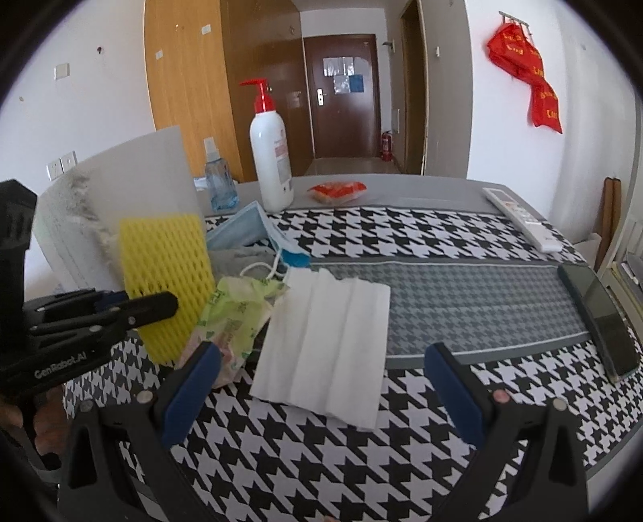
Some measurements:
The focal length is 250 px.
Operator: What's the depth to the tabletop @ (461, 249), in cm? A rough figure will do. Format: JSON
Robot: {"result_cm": 24}
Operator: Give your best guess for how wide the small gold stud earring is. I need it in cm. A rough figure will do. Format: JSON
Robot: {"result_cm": null}
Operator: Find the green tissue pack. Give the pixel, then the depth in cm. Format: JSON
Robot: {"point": [237, 313], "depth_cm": 15}
